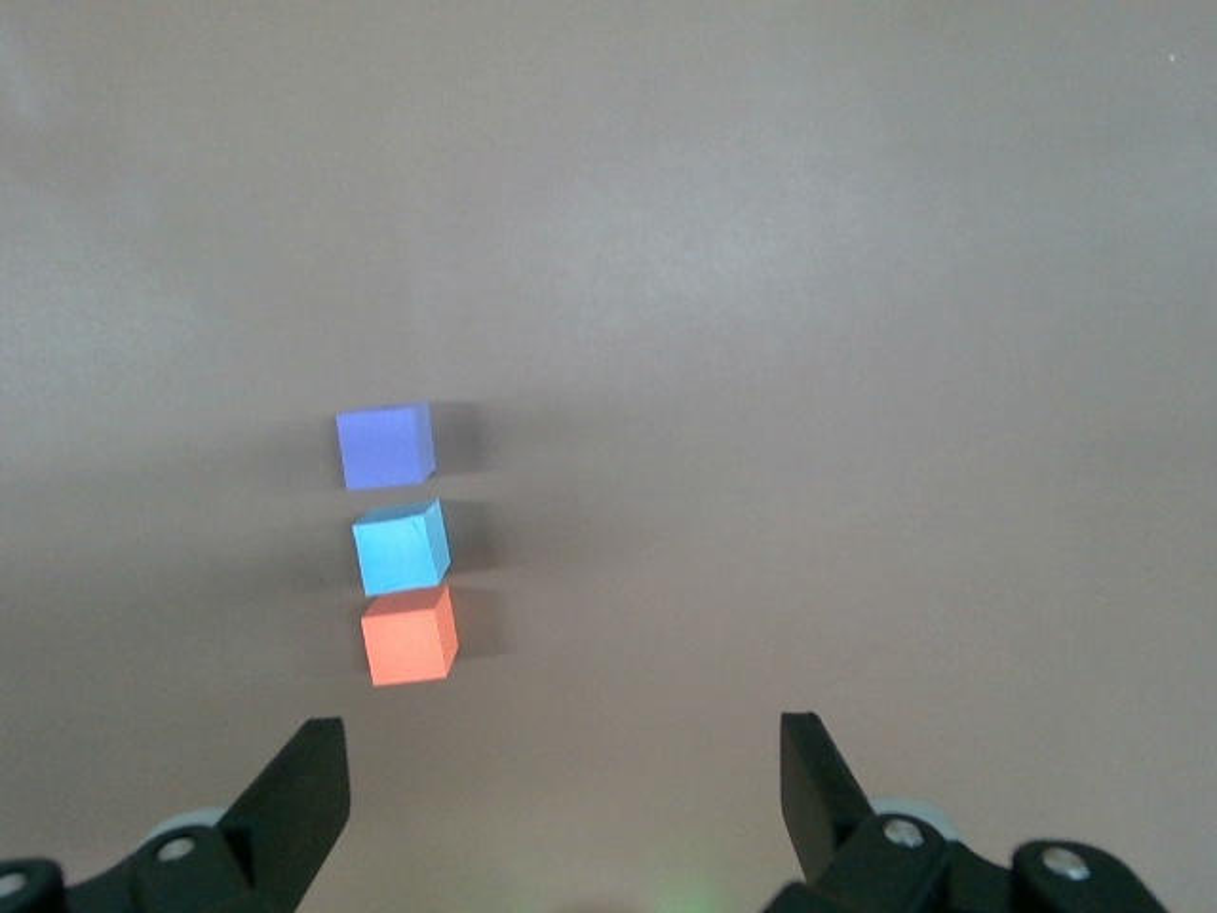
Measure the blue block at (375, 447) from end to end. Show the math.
Physical span ≈ 7.0 cm
Endpoints: (341, 451), (432, 441)
Apparent span = sqrt((432 - 341)^2 + (451 - 441)^2) = 92 px
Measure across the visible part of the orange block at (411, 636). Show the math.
Physical span ≈ 7.4 cm
Endpoints: (365, 644), (455, 629)
Apparent span = sqrt((455 - 365)^2 + (644 - 629)^2) = 91 px
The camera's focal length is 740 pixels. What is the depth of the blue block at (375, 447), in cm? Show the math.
Depth = focal length * physical span / apparent span = 740 * 7.0 / 92 = 56.3 cm
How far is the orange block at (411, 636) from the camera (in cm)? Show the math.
Depth = focal length * physical span / apparent span = 740 * 7.4 / 91 = 60.2 cm
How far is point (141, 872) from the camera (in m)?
0.099
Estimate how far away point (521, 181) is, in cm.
59.8
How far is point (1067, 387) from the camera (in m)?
0.638
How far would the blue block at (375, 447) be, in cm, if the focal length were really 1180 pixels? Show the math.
Depth = focal length * physical span / apparent span = 1180 * 7.0 / 92 = 89.8 cm
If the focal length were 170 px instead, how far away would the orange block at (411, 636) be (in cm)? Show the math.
Depth = focal length * physical span / apparent span = 170 * 7.4 / 91 = 13.8 cm
